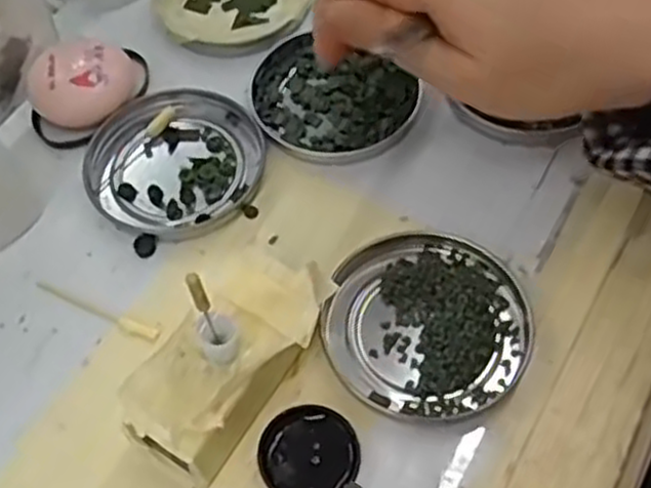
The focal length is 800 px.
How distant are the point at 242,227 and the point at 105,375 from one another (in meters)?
0.08

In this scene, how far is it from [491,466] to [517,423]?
19mm

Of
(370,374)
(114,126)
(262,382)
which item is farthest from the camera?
(114,126)

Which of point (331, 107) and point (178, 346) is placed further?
point (331, 107)

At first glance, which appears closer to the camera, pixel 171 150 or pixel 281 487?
pixel 281 487

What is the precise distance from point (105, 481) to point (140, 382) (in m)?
0.05

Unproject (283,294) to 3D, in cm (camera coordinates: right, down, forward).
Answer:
(-1.5, 1.8, 28.7)

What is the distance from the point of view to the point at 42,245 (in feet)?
1.12

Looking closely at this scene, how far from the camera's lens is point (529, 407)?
29.8 centimetres

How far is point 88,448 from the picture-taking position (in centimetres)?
29.4

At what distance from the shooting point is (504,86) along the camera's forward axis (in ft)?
0.94

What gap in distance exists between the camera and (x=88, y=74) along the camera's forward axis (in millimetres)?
362

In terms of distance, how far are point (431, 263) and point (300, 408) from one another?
3.20 inches

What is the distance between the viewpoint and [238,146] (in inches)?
14.35

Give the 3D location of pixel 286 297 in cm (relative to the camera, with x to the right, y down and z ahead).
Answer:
(-1.4, 1.9, 28.7)

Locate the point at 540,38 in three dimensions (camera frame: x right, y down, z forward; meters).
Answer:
(0.074, -0.070, 0.276)

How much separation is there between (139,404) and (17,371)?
0.08 meters

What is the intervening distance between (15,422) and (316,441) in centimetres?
11.5

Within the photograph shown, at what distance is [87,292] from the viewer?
329 mm

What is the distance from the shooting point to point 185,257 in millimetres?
336

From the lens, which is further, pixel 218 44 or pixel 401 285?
pixel 218 44

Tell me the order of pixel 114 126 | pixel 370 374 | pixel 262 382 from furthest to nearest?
pixel 114 126 → pixel 370 374 → pixel 262 382

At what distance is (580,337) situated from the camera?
0.31 m
